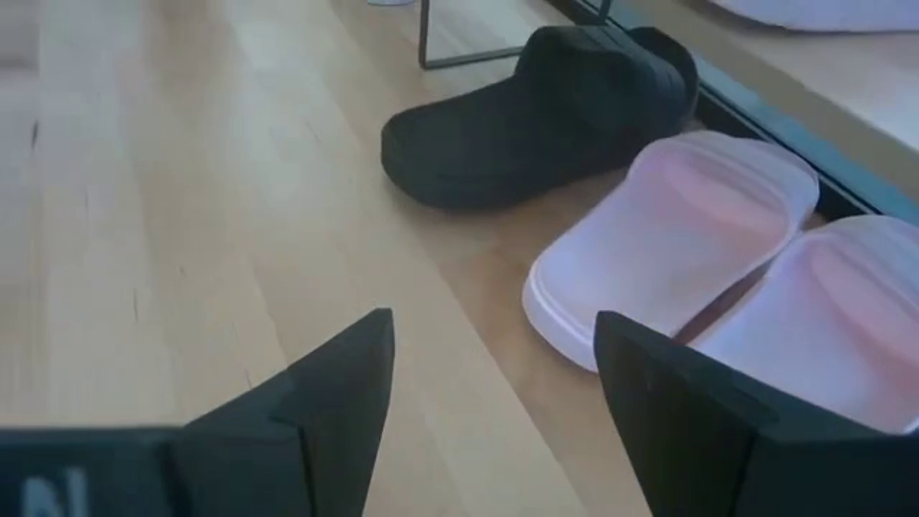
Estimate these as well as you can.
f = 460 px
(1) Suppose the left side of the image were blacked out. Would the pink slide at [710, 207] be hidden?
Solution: no
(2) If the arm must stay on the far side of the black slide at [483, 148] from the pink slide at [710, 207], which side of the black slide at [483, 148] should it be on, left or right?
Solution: left
